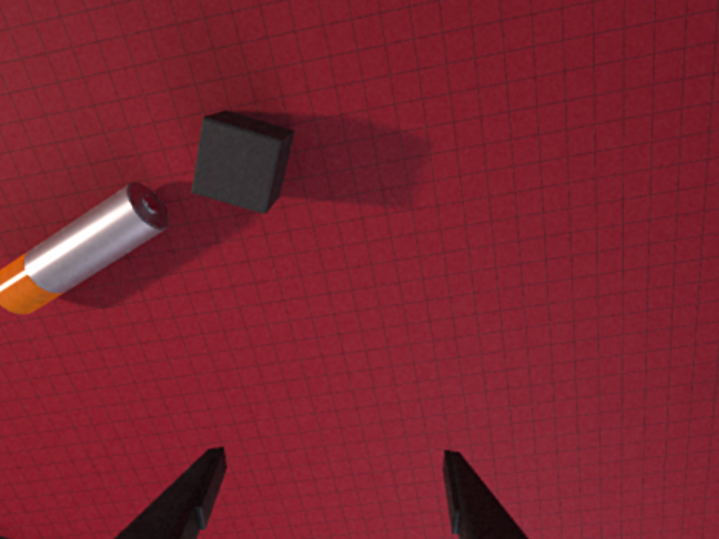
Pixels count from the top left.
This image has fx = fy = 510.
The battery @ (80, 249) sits 0.111 m from the gripper's fingertips.
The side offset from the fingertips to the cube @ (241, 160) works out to 0.030 m left.
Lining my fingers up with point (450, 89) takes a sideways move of 0.033 m right.
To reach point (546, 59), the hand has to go right.
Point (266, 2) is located 0.133 m from the end effector's fingertips.
